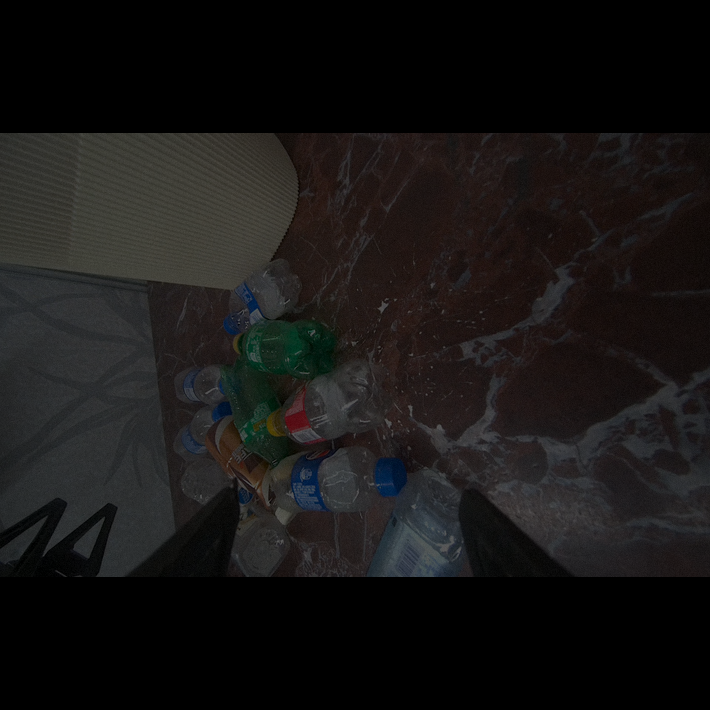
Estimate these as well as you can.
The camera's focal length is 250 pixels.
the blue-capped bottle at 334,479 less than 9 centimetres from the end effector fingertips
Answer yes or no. No.
